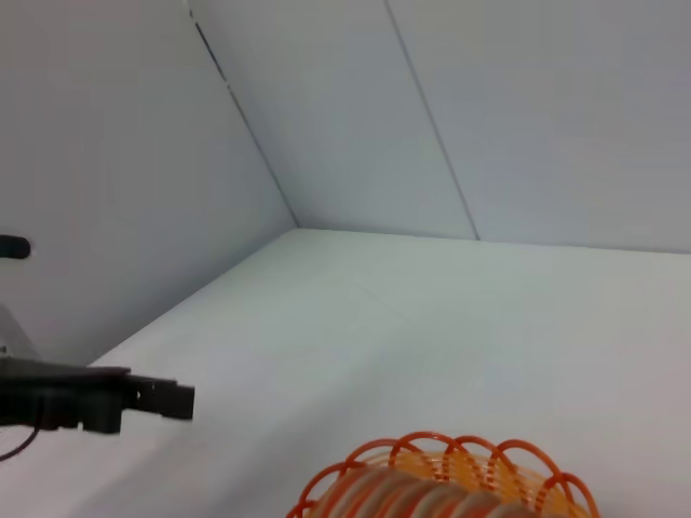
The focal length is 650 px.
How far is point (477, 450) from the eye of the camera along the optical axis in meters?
0.40

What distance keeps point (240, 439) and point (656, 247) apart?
0.36 m

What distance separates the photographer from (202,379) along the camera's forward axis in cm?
66.9

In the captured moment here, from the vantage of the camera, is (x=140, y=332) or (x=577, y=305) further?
(x=140, y=332)

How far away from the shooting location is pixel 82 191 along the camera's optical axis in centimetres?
87.3

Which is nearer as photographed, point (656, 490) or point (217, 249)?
point (656, 490)

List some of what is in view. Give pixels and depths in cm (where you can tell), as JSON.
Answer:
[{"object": "bread", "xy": [432, 502]}, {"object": "basket", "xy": [466, 467], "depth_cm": 37.4}]

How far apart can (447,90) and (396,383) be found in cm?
26.2

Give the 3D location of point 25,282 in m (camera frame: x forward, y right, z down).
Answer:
(0.851, -0.422, 0.028)

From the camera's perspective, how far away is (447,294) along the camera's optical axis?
1.959 feet

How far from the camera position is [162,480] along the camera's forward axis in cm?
53.4

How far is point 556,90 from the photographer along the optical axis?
19.27 inches

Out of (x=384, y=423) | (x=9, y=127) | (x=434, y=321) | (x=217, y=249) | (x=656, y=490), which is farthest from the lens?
(x=217, y=249)

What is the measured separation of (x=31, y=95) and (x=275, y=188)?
349 mm

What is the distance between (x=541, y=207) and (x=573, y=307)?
11.4 centimetres

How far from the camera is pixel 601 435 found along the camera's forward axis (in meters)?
0.37

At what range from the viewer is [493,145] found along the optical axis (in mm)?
573

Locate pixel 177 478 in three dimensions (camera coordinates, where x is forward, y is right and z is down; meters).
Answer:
(0.527, -0.140, 0.175)
